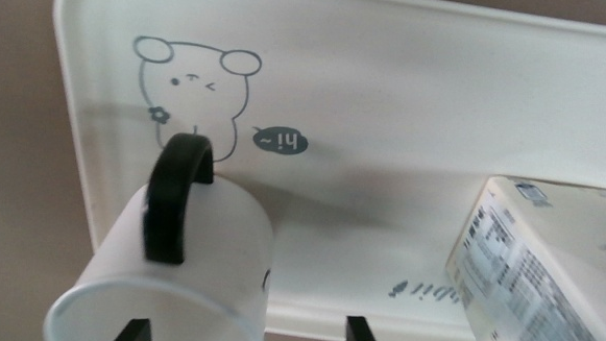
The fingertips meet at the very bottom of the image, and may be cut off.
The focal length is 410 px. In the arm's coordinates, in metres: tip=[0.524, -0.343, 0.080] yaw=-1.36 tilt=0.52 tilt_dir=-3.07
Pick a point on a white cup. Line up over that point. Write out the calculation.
White cup: pixel (194, 259)
Where the gripper would land: (252, 313)
Offset right in the picture ≈ -0.023 m
Offset up in the picture ≈ 0.024 m
Picture right, in the arm's axes = (cos(yaw), sin(yaw)) = (cos(-1.36), sin(-1.36)) = (0.209, -0.978)
Picture up, in the arm's axes = (-sin(yaw), cos(yaw)) = (0.978, 0.209)
Move = offset right × picture right + offset up × picture up = -0.023 × (0.209, -0.978) + 0.024 × (0.978, 0.209) = (0.019, 0.028) m
New position = tip + move = (0.524, -0.343) + (0.019, 0.028) = (0.543, -0.315) m
Length of the move = √(0.019² + 0.028²) = 0.034 m
Already lined up (within 0.02 m)? 0.034 ≥ 0.02, so no
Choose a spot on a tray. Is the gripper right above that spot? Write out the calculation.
Tray: pixel (377, 62)
Where the gripper would land: (252, 313)
Offset right in the picture ≈ 0.052 m
Offset up in the picture ≈ 0.083 m
Picture right, in the arm's axes = (cos(yaw), sin(yaw)) = (cos(-1.36), sin(-1.36)) = (0.209, -0.978)
Picture up, in the arm's axes = (-sin(yaw), cos(yaw)) = (0.978, 0.209)
Move = offset right × picture right + offset up × picture up = 0.052 × (0.209, -0.978) + 0.083 × (0.978, 0.209) = (0.092, -0.034) m
New position = tip + move = (0.524, -0.343) + (0.092, -0.034) = (0.616, -0.377) m
Length of the move = √(0.092² + (-0.034)²) = 0.098 m
Lined up (within 0.02 m)? 0.098 ≥ 0.02, so no
